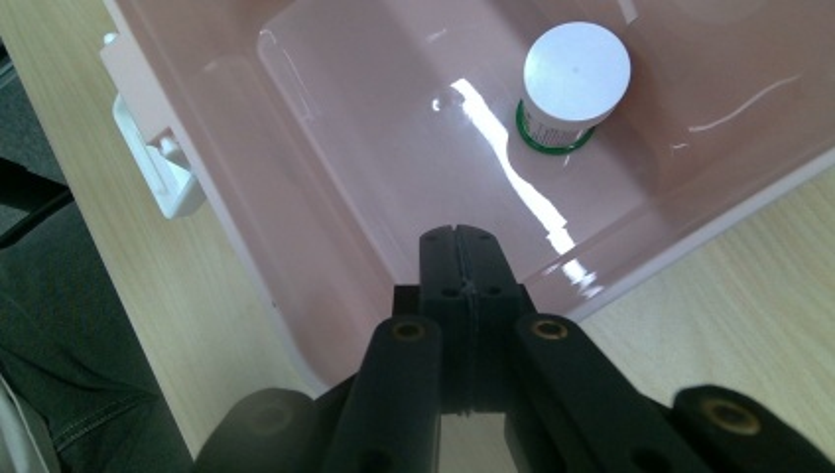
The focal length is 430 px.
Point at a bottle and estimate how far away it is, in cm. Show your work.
Pixel: (574, 75)
Edges: (532, 47), (604, 120)
Apparent size = √((604 - 532)² + (120 - 47)²) = 103 px
Real size ≈ 4.0 cm
Distance = focal length · real size / apparent size = 430 · 4.0 / 103 = 16.7 cm
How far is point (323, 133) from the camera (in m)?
0.237
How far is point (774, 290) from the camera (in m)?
0.197
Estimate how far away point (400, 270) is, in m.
0.226
